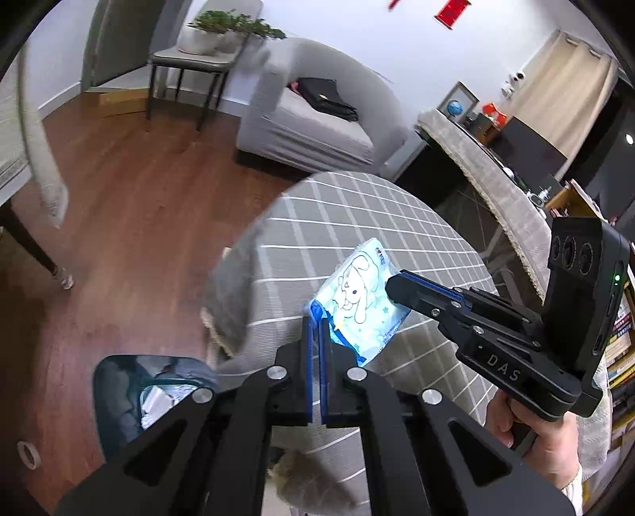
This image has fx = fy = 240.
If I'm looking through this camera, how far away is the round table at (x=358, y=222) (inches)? 11.4 inches
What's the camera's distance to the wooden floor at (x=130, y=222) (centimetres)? 66.3 centimetres
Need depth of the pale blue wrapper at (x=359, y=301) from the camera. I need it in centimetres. 14.5 centimetres
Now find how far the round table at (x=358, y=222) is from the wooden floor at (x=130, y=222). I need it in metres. 0.797 metres
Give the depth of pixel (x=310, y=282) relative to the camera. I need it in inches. 8.1 inches
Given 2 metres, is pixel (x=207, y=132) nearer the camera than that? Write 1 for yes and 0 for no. 1
